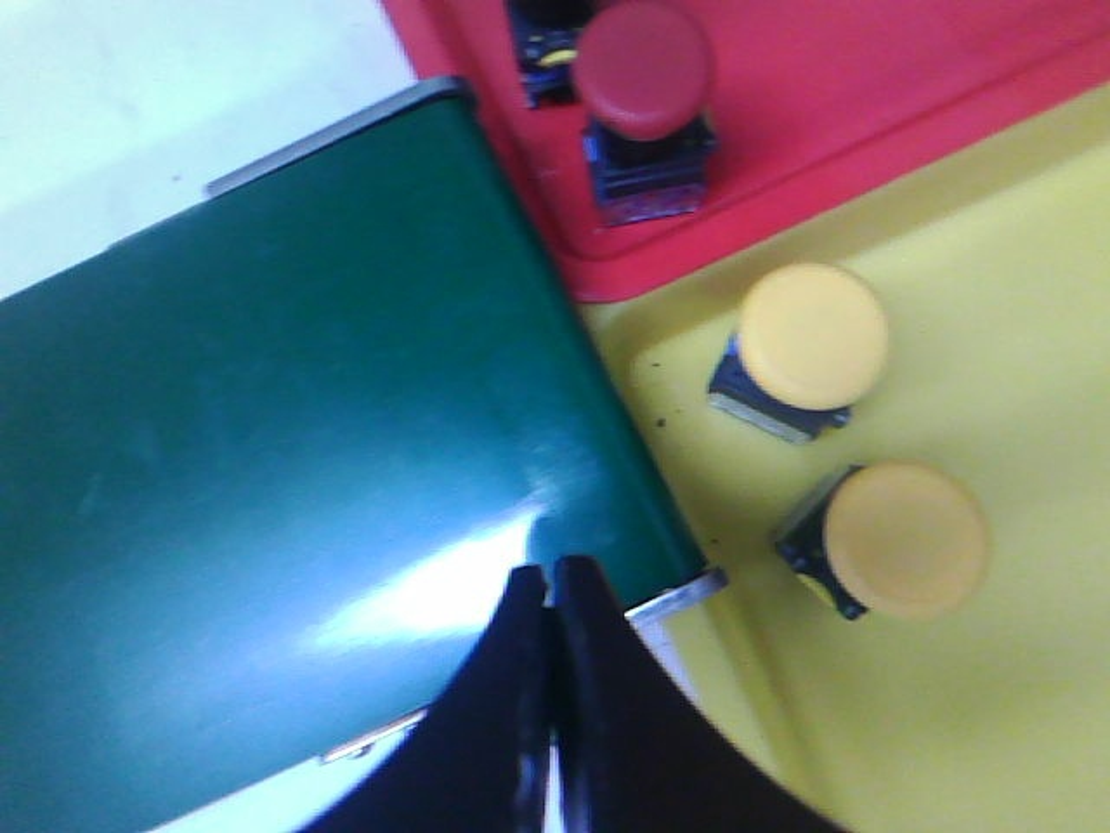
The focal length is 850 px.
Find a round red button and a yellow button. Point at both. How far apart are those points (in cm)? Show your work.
Round red button: at (642, 70), depth ~ 23.0 cm
Yellow button: at (810, 330), depth ~ 21.8 cm
Offset in the image plane ~ 8.2 cm
Depth offset = 23.0 - 21.8 = 1.2 cm
Distance = sqrt(offset in the image plane**2 + depth offset**2) = sqrt(8.2**2 + 1.2**2) = 8.3 cm
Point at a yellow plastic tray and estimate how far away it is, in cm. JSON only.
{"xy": [961, 721], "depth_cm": 27.1}
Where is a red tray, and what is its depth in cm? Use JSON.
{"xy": [842, 94], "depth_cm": 30.7}
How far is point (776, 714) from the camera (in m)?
0.266
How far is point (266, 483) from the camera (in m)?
0.227
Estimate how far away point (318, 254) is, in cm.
23.6
